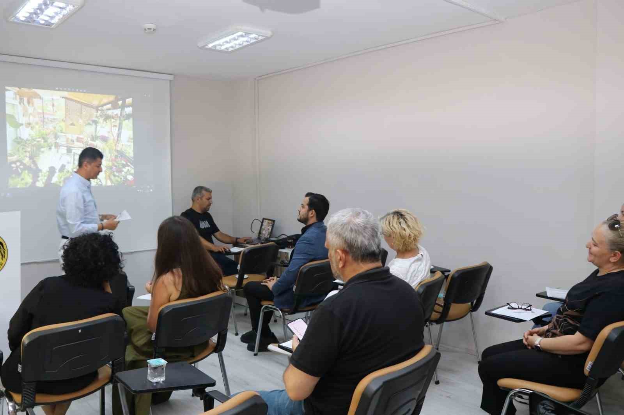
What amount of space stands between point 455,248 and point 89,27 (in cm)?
353

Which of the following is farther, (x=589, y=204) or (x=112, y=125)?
(x=112, y=125)

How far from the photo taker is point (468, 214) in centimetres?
415

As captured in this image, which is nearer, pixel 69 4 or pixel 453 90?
pixel 69 4

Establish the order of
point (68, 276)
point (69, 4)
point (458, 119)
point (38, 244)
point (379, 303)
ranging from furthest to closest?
point (38, 244) > point (458, 119) > point (69, 4) > point (68, 276) > point (379, 303)

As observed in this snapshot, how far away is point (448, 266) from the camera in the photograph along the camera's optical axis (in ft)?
14.1

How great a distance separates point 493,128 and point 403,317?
2.70 meters

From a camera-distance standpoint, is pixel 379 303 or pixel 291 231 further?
pixel 291 231

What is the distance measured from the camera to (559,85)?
3.58 meters

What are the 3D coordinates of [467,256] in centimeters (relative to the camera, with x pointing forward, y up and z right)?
(418, -41, 131)

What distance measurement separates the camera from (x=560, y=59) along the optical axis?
3568 mm

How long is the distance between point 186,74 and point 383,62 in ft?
8.31

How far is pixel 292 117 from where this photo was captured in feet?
18.9

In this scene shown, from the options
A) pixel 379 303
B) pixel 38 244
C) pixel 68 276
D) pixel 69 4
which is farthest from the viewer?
pixel 38 244

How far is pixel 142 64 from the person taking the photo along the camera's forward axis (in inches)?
211

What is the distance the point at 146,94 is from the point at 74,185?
173 centimetres

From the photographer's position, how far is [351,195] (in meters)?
5.11

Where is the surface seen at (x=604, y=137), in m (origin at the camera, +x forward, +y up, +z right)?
(3.36, 0.47, 1.98)

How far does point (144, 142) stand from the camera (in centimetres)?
579

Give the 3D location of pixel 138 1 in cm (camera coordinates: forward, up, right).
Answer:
(341, 142, -119)

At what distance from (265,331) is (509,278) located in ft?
6.97

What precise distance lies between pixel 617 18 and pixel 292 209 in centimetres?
362

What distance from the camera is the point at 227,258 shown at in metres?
5.49
